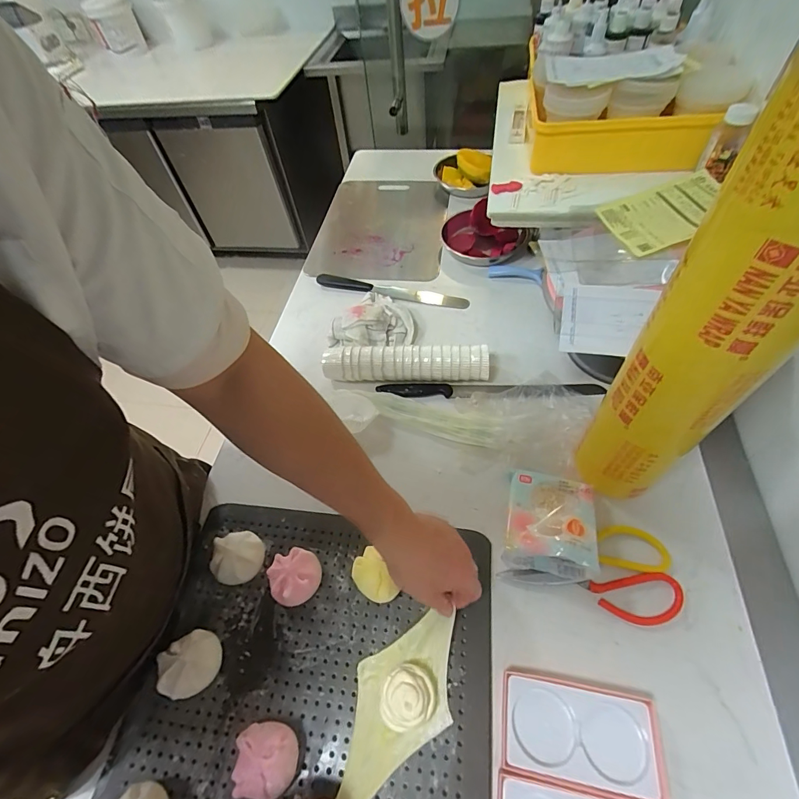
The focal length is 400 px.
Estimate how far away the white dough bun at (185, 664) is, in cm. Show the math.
Edge pixels: (191, 631), (191, 697)
True size ≈ 7.6 cm
Size in pixels = 697 − 631 = 66 px
Depth = focal length × true size ÷ size in pixels = 400 × 7.6 ÷ 66 = 46.1 cm
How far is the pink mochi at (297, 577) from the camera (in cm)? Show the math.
Edge pixels: (294, 546), (294, 607)
True size ≈ 7.6 cm
Size in pixels = 607 − 546 = 61 px
Depth = focal length × true size ÷ size in pixels = 400 × 7.6 ÷ 61 = 49.8 cm
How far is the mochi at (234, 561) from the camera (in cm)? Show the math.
Edge pixels: (211, 558), (264, 558)
True size ≈ 7.0 cm
Size in pixels = 264 − 211 = 53 px
Depth = focal length × true size ÷ size in pixels = 400 × 7.0 ÷ 53 = 52.8 cm
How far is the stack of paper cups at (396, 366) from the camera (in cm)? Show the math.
Edge pixels: (321, 364), (490, 364)
True size ≈ 29.0 cm
Size in pixels = 490 − 321 = 169 px
Depth = focal length × true size ÷ size in pixels = 400 × 29.0 ÷ 169 = 68.6 cm
